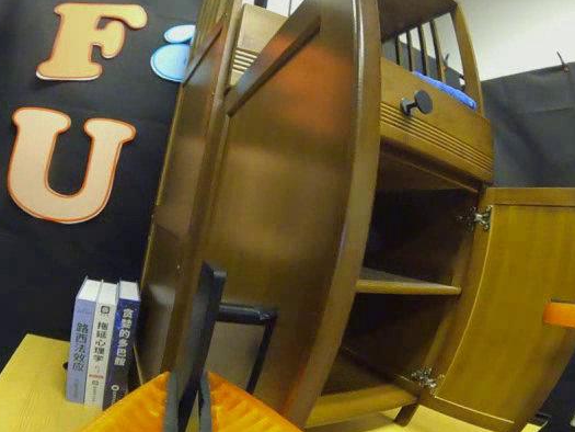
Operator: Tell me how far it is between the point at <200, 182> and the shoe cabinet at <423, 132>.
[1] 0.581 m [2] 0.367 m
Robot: [2]
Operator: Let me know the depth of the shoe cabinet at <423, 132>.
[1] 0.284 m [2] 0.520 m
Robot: [2]
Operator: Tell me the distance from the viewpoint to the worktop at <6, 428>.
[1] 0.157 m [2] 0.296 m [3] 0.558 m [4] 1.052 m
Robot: [2]
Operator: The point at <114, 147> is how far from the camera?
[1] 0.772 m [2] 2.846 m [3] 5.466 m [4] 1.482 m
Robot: [1]
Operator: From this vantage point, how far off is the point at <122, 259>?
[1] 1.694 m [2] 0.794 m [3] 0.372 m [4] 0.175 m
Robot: [2]
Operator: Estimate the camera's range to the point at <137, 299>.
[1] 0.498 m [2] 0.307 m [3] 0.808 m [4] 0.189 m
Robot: [1]
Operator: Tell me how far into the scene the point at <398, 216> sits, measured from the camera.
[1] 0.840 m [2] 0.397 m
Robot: [1]
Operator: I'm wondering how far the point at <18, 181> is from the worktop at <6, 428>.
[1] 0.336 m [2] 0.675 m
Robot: [2]
